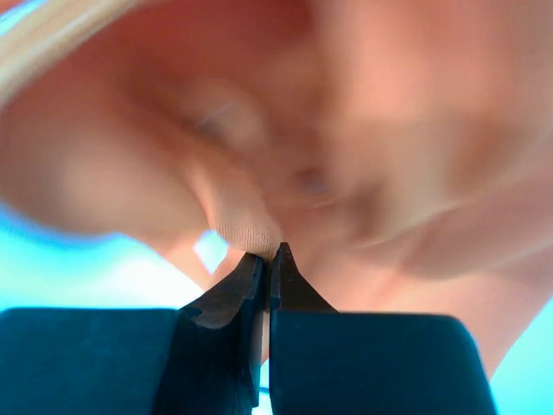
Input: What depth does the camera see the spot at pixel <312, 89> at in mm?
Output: 148
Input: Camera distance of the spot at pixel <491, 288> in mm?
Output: 200
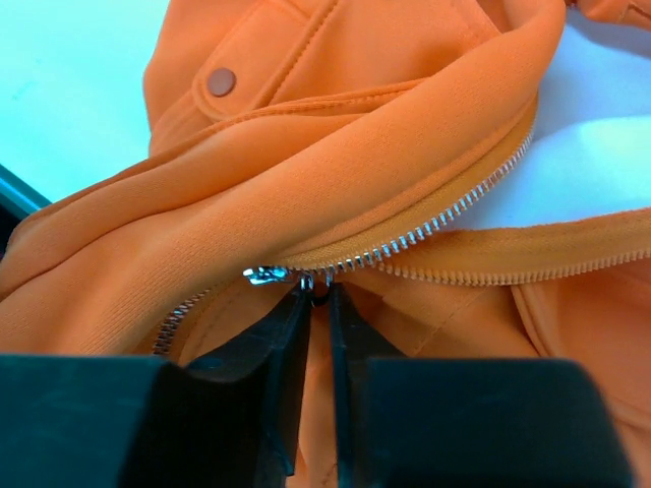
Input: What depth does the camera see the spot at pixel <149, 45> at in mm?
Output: 249
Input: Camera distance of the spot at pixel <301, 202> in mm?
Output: 110
